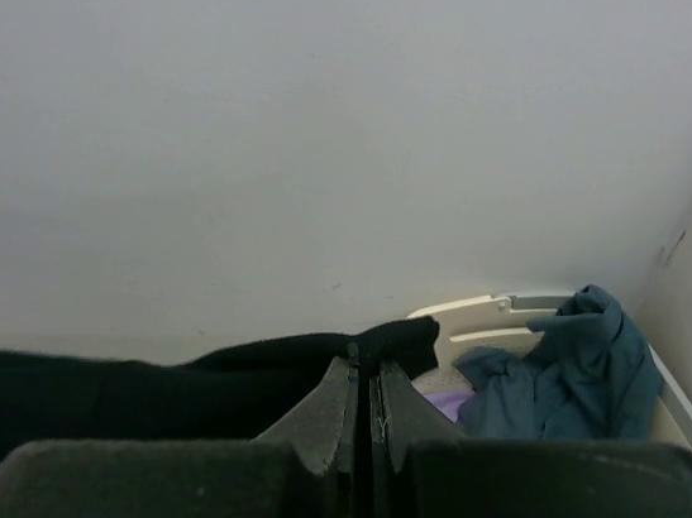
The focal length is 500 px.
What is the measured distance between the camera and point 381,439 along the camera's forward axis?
0.080 metres

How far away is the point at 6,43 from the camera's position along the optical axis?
362 mm

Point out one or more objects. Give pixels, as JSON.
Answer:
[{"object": "lavender shirt", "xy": [445, 406]}]

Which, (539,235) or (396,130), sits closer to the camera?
(396,130)

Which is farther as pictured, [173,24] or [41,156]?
[41,156]

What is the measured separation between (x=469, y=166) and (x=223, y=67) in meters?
0.215

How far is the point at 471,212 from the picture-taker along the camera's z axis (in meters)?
0.469

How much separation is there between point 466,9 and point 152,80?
23.2 cm

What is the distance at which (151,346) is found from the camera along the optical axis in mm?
605

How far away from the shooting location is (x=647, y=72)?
0.375m

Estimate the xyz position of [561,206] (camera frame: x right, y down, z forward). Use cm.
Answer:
(20.5, -5.0, 46.5)

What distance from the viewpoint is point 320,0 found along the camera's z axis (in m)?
0.340

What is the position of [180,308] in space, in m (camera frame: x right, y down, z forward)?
(-0.183, 0.056, 0.557)

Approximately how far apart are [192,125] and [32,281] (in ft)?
0.880

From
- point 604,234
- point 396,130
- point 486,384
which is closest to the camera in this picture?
point 396,130

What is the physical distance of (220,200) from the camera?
45.5cm

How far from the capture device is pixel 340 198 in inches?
17.95

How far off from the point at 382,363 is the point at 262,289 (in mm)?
424
